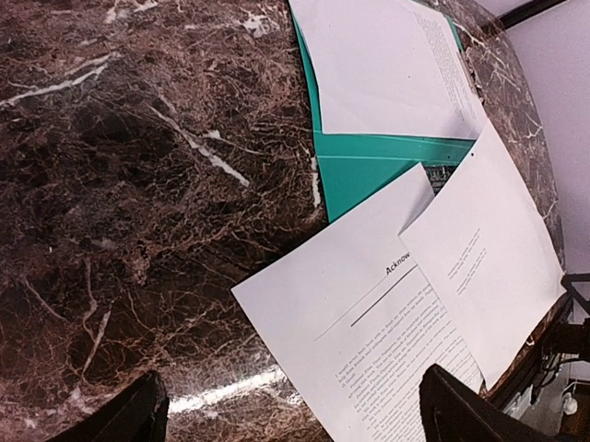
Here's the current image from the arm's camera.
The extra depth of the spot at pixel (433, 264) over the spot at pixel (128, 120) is 10.4 cm.
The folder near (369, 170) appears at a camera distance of 25.8 cm.
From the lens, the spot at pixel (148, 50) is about 18.7 cm away.
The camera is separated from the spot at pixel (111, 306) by 16.3 cm.
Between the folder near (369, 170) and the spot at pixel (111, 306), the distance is 21.8 cm.
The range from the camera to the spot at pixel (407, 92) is 29.4 cm.
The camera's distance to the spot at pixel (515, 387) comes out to 37.6 cm.
